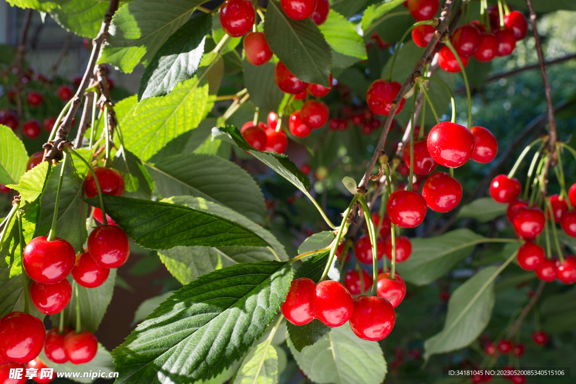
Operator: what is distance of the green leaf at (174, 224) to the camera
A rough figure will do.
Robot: 19 centimeters.
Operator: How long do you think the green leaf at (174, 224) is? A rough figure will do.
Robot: 7 centimeters.
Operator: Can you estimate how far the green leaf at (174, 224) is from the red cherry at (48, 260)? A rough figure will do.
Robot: 5 centimeters.
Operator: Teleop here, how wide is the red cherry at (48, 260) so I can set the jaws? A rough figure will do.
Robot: 2 centimeters.
